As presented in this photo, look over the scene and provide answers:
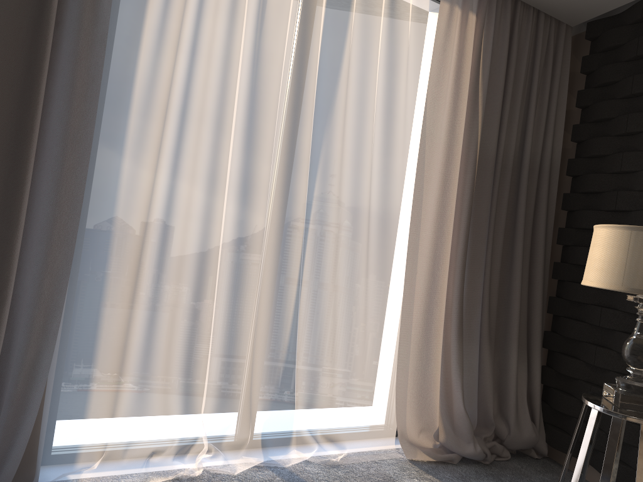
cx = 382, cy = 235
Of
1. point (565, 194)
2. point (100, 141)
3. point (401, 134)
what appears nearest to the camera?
point (100, 141)

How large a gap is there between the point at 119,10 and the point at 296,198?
0.97m

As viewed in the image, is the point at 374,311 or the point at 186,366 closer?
the point at 186,366

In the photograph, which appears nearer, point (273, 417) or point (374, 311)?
point (273, 417)

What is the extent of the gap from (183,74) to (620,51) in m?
2.23

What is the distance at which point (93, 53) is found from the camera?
195cm

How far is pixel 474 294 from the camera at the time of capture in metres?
2.93

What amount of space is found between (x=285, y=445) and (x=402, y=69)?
1.83 meters

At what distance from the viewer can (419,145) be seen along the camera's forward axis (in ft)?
9.11

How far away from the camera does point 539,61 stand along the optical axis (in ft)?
10.3

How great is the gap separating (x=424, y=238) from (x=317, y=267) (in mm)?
599

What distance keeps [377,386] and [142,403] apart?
1106 millimetres

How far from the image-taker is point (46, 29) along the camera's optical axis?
1815 mm

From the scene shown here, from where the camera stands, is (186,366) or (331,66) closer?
(186,366)

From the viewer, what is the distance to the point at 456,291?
2816 mm

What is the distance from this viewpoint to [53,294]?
1.89 metres

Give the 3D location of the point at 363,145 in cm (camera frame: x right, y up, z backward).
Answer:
(-9, 42, -261)

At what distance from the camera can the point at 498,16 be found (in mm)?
2991

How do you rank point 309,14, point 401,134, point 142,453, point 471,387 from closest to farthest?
point 142,453
point 309,14
point 401,134
point 471,387

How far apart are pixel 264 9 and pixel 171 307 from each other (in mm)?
1283

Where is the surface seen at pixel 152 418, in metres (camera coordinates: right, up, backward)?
(-0.91, -0.73, -2.18)

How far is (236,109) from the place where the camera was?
7.40 feet

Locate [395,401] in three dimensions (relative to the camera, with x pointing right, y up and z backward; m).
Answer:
(0.07, -0.84, -2.79)
